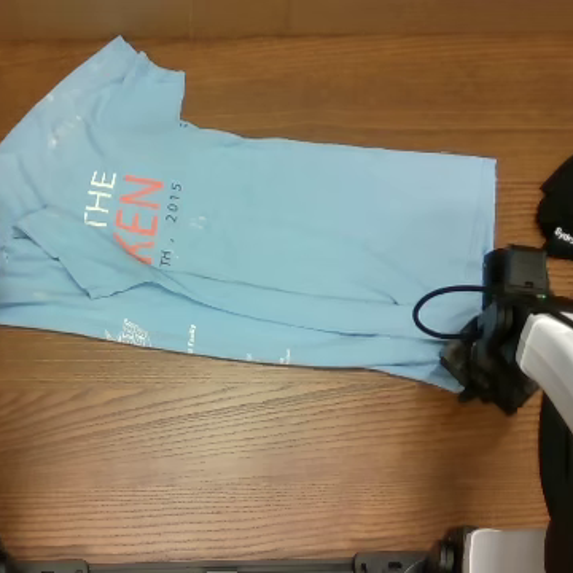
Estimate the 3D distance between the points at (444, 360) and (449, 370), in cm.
1.4
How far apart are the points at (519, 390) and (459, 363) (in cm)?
6.8
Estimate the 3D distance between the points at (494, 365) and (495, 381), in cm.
5.0
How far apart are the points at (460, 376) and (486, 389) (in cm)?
3.0
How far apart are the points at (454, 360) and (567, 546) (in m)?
0.37
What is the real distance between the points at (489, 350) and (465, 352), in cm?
10.7
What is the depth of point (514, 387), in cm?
80.5
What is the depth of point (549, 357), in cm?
59.4
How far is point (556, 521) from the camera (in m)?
0.49
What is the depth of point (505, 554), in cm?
61.2
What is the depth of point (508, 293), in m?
0.68
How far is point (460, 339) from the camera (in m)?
0.83
